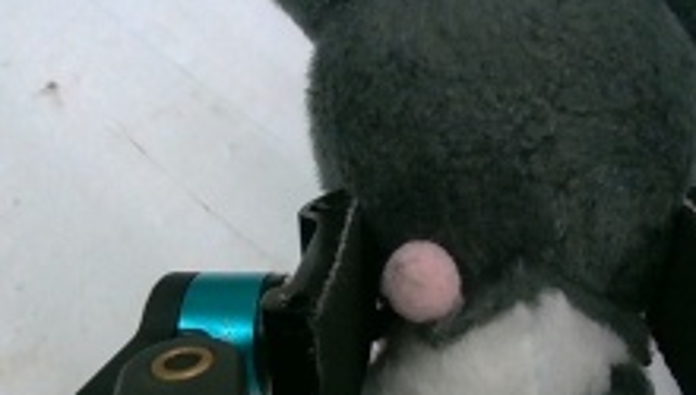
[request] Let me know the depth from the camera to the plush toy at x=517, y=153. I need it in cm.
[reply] 7.6 cm
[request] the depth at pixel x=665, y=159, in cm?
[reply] 8.0 cm
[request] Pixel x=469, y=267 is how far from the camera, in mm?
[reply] 80 mm
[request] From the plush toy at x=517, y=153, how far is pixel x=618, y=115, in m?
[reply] 0.013 m
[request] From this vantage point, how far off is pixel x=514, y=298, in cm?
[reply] 7.7 cm
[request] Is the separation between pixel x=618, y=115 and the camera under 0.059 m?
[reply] no
